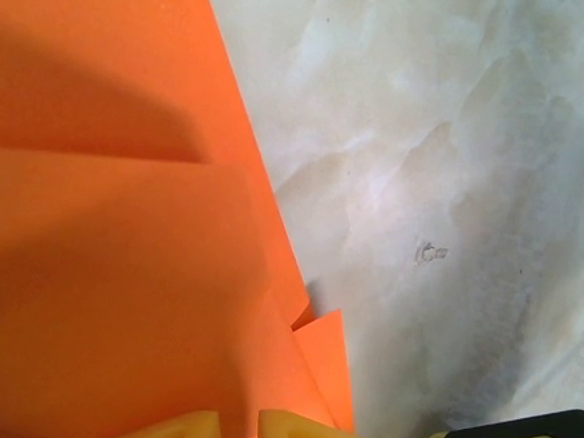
- Is it the spot at (410, 11) or the spot at (578, 406) that's farther from the camera? Answer in JSON.
- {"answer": "spot at (578, 406)"}
- depth of the spot at (422, 163)
Give it in centimetres. Answer in JSON.
- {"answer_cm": 11.9}
- The spot at (194, 316) vs the spot at (421, 72): is the first one farther from the camera? Answer in JSON.
- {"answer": false}
- How far apart are the spot at (410, 11) and the spot at (422, 163) in real space, point to point (centimetres)? Answer in JSON.
- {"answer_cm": 3.2}
- What's the camera's distance to the spot at (251, 213) (centimetres)? Answer in JSON.
- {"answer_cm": 8.4}
- How far would I have to move to get from the spot at (267, 161) to the spot at (578, 406) in a straight line (centimetres)? Answer in JSON.
- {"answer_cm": 25.0}
